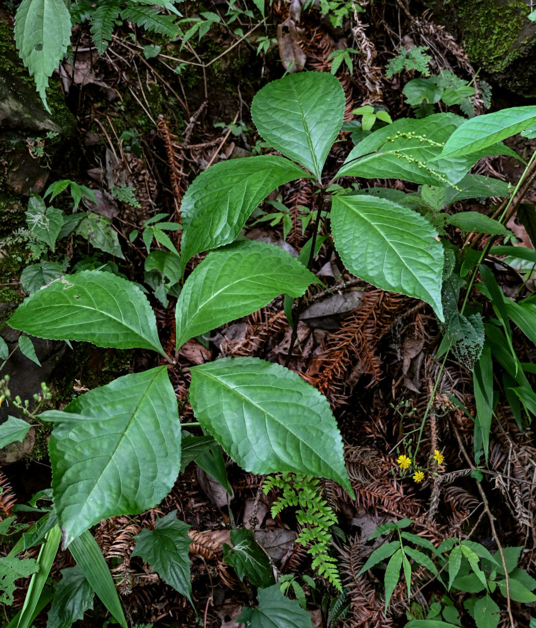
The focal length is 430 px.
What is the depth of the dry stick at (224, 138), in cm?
267.1
